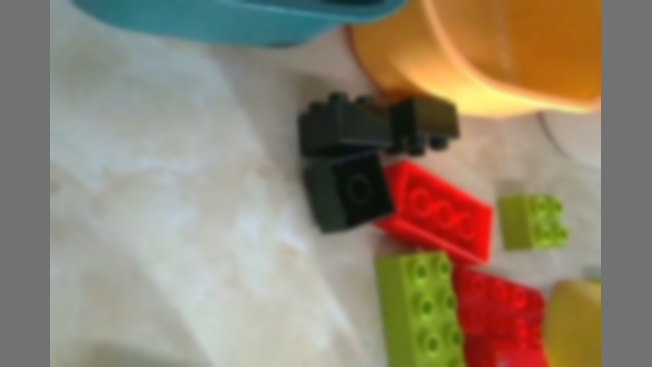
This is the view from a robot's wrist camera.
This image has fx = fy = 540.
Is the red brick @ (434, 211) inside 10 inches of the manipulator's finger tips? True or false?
true
